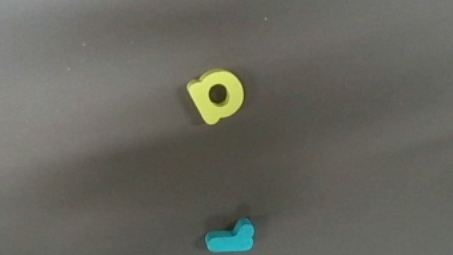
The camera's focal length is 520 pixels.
Query: Width of the yellow letter at (213,111) please.
A. 7.6 centimeters B. 13.2 centimeters C. 2.6 centimeters D. 4.4 centimeters
Result: C. 2.6 centimeters
